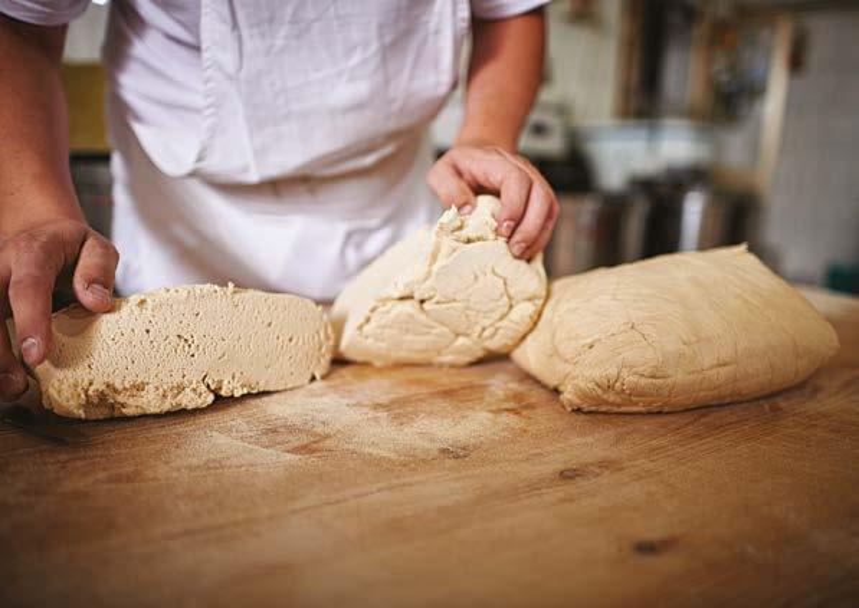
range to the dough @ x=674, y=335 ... 68.8cm
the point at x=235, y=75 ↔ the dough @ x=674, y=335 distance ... 42.7cm
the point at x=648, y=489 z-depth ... 56.8cm
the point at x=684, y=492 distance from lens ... 56.5cm
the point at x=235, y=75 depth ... 76.8cm
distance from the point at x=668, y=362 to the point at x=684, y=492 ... 13.5cm
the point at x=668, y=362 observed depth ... 67.6cm
